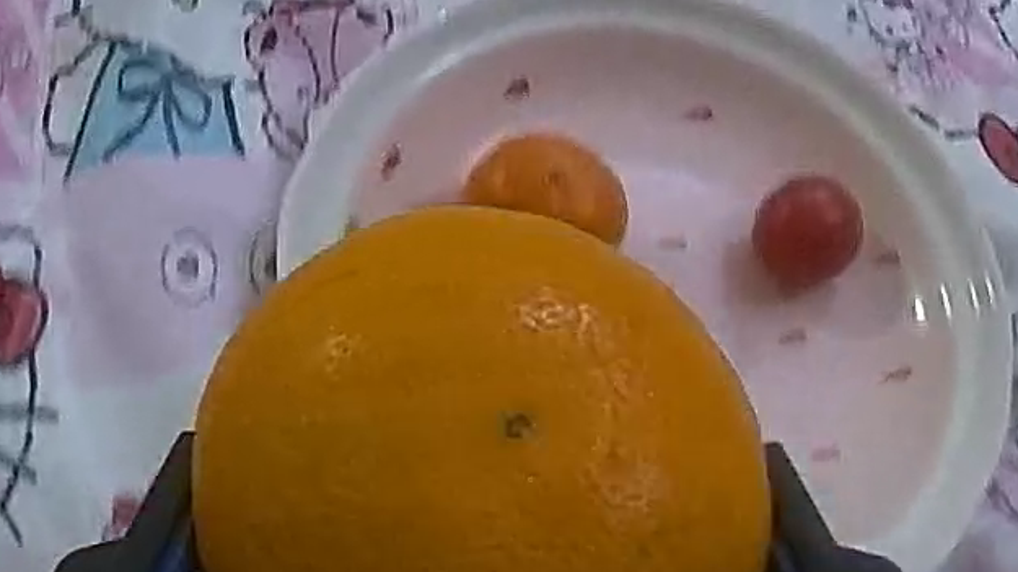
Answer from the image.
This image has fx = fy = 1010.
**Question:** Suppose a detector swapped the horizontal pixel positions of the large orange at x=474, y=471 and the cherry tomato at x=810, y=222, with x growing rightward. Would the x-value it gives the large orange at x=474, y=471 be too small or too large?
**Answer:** Too large.

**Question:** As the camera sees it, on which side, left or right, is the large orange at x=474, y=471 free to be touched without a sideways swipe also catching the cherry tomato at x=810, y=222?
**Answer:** Left.

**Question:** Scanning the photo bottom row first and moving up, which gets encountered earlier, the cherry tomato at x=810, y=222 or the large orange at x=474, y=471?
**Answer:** The large orange.

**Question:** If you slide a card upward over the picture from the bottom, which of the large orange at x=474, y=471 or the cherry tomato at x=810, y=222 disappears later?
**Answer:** The cherry tomato.

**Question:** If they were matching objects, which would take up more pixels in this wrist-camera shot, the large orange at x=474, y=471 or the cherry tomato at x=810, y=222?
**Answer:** The large orange.

